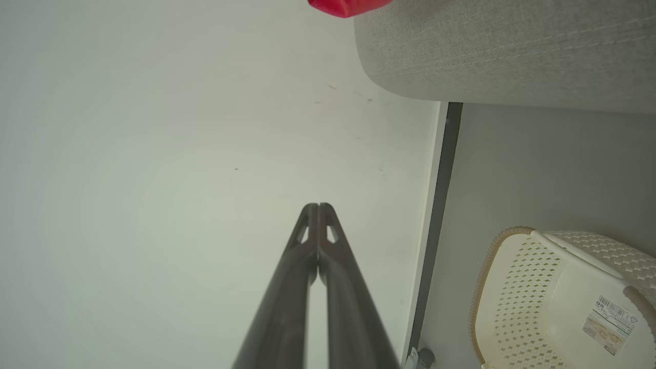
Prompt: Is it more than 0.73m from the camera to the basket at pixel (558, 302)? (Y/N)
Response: N.

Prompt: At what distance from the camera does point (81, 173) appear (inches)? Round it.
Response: 22in.

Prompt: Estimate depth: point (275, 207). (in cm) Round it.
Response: 69cm.

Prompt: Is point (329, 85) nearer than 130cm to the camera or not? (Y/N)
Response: Y.

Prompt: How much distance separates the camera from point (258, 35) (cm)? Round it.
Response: 53cm.

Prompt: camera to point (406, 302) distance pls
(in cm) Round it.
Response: 92cm.

